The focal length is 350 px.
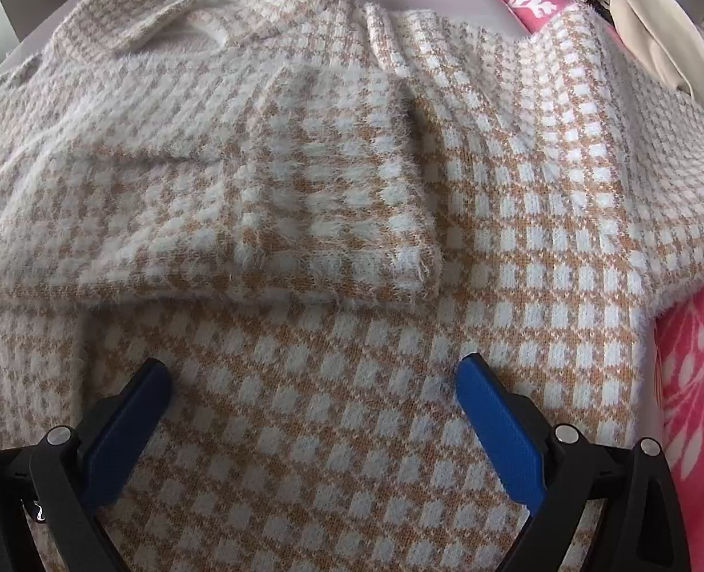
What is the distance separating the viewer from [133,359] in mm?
101

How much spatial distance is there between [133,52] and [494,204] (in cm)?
25.6

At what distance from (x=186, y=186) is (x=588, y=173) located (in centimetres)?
16.6

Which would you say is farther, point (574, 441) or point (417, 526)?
point (417, 526)

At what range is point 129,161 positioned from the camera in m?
0.12

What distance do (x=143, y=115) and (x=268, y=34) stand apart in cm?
10.3

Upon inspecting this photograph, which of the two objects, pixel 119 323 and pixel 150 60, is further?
pixel 150 60

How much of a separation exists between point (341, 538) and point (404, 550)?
0.82 inches

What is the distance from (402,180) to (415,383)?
0.07 metres

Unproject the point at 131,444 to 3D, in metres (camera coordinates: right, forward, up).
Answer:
(-0.058, 0.074, -0.044)

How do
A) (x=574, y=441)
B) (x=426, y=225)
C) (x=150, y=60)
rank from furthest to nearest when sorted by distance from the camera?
(x=150, y=60)
(x=426, y=225)
(x=574, y=441)

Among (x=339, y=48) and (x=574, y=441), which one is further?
(x=339, y=48)

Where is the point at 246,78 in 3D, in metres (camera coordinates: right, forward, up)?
(-0.049, 0.142, 0.100)

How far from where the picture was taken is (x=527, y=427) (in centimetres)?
7.7

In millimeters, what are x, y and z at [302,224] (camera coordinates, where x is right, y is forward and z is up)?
(-17, 116, 21)

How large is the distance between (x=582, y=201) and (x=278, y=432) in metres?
0.14

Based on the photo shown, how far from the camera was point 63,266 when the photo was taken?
0.322ft

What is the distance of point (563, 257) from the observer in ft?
0.38

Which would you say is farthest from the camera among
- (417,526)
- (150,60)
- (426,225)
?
(150,60)

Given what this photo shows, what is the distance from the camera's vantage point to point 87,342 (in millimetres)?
98

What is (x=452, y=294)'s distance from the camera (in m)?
0.12

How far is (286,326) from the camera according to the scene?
114 mm

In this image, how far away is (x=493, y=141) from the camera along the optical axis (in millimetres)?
136
